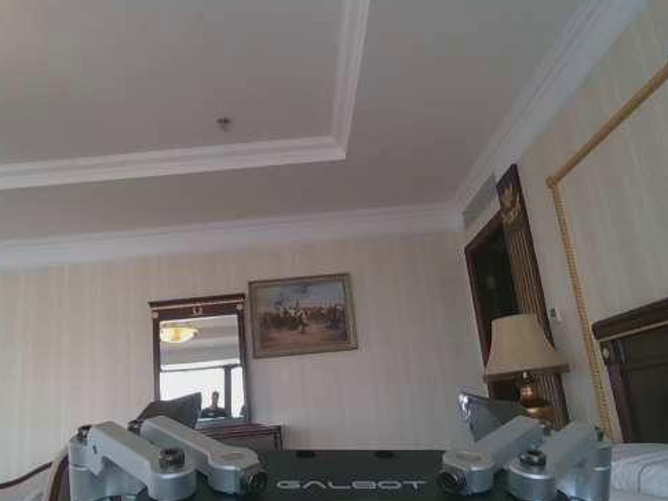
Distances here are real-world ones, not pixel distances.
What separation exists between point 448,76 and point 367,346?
6.792 ft

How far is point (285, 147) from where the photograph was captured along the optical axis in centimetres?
342.7

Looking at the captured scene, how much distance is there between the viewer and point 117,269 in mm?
4125

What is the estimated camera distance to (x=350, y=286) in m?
4.196

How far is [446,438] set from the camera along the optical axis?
385.1 cm

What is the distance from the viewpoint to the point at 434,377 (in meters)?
4.015

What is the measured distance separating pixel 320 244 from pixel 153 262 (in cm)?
131.5

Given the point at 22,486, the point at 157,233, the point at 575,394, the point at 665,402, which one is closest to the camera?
the point at 665,402

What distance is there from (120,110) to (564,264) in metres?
2.451

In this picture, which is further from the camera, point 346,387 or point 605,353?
point 346,387

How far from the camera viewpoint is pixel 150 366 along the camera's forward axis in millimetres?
3911

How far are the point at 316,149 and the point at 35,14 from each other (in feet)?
5.618

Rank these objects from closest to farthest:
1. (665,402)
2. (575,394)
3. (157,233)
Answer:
(665,402)
(575,394)
(157,233)

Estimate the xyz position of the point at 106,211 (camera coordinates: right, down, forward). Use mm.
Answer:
(-1611, -278, 3760)

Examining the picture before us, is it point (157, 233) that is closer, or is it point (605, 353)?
point (605, 353)

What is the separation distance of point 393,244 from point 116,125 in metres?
2.245

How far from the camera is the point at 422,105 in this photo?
3009mm

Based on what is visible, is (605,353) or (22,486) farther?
(22,486)

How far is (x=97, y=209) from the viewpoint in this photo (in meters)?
3.716

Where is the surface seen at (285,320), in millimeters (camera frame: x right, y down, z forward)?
(-369, 532, 4082)

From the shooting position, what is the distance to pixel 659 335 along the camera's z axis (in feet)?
6.734

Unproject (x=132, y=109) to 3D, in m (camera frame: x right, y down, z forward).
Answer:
(-1.080, -0.758, 2.879)

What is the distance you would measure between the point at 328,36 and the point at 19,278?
10.130ft
